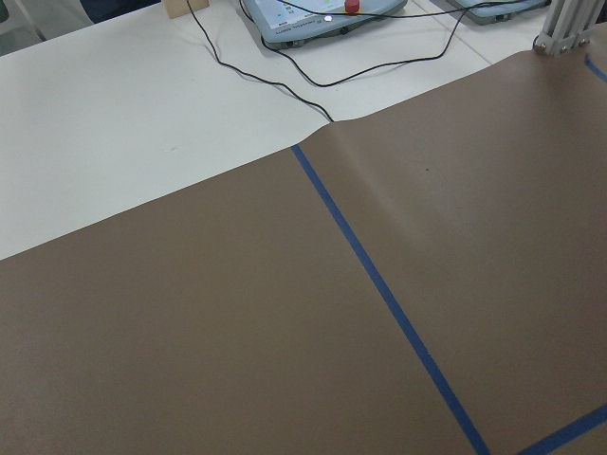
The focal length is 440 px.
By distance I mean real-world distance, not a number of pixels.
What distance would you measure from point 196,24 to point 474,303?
0.828 metres

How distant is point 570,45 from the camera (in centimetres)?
58.1

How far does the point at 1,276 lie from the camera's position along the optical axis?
48.9 centimetres

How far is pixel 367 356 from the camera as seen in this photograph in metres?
0.393

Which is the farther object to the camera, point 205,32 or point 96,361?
point 205,32

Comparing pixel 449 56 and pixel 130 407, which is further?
pixel 449 56

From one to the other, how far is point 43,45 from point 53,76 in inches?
5.25

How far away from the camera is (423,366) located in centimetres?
38.3

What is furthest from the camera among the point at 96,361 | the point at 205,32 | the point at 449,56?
the point at 205,32

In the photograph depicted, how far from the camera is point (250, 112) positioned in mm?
759

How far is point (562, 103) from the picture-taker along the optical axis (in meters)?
0.541

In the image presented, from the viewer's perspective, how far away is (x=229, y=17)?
0.936 metres

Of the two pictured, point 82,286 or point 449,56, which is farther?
point 449,56

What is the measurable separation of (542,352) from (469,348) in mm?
60

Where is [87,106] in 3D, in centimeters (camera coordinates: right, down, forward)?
(-40.3, -23.0, 82.0)

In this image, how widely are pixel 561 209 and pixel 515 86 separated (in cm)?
19.7

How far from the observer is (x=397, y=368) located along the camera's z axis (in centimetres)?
38.4

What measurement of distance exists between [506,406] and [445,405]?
0.049 metres

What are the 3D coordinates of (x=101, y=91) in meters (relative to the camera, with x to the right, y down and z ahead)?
(-0.388, -0.265, 0.842)

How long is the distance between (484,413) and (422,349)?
6.9 centimetres

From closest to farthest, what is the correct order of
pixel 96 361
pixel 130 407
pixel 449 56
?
pixel 130 407
pixel 96 361
pixel 449 56

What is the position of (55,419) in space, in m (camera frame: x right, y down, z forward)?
(-0.222, 0.170, 0.392)

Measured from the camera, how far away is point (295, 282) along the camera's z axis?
0.444 m
